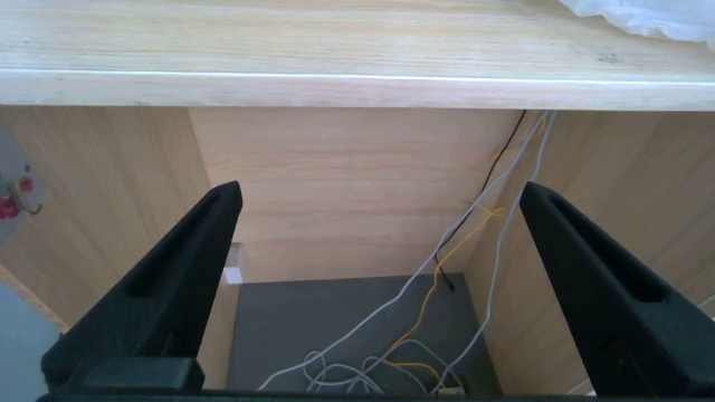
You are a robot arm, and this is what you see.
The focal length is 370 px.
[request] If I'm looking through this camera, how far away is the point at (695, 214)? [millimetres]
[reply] The depth is 516 millimetres.
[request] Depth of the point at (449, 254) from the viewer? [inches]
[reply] Estimated at 45.0 inches.
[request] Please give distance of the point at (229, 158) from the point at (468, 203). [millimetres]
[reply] Roughly 606 millimetres.
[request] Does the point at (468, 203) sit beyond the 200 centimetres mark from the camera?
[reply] No
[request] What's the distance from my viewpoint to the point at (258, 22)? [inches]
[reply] 8.2 inches.
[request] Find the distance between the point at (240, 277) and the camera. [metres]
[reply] The camera is 0.963 metres from the point at (240, 277).
